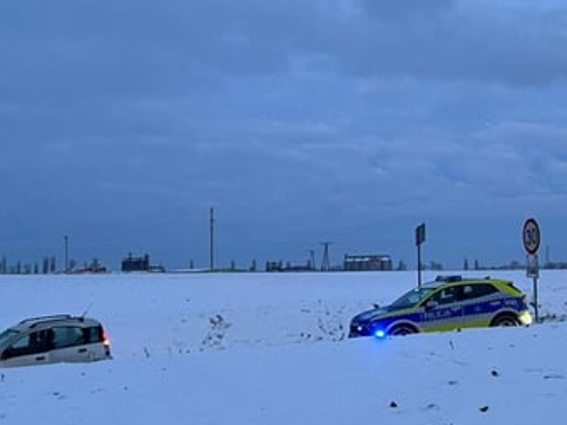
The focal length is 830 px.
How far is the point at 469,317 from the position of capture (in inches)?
736

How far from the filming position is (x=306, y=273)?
7254 cm

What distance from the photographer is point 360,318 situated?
19309mm

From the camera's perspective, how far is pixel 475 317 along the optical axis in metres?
18.7

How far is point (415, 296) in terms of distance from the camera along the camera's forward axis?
19218 millimetres

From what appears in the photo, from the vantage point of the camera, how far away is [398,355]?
1207cm

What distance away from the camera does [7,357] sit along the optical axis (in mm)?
16503

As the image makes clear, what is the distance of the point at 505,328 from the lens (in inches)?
584

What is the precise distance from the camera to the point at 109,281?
194 ft
